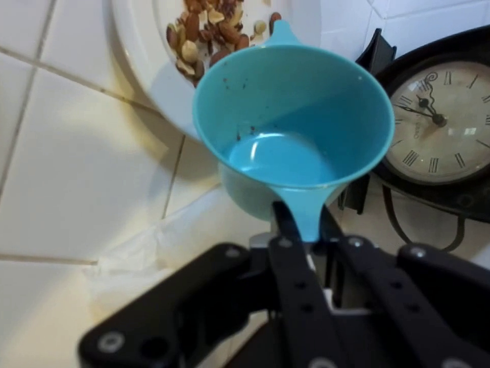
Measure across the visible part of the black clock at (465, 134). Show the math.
True size: about 17.6 cm
Edge pixels: (464, 217), (468, 31)
Size in pixels = sqrt((468 - 464)^2 + (217 - 31)^2) = 186 px
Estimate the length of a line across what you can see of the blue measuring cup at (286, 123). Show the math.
True size: about 8.9 cm
Edge pixels: (229, 195), (340, 56)
Size in pixels = sqrt((340 - 229)^2 + (195 - 56)^2) = 178 px
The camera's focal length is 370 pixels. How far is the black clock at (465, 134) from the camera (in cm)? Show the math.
Depth = focal length * true size / size in pixels = 370 * 17.6 / 186 = 35.0 cm
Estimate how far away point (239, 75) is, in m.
0.193
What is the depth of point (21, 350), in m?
0.231
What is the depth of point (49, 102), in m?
0.226
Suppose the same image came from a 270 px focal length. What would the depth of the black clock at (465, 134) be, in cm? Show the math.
Depth = focal length * true size / size in pixels = 270 * 17.6 / 186 = 25.5 cm
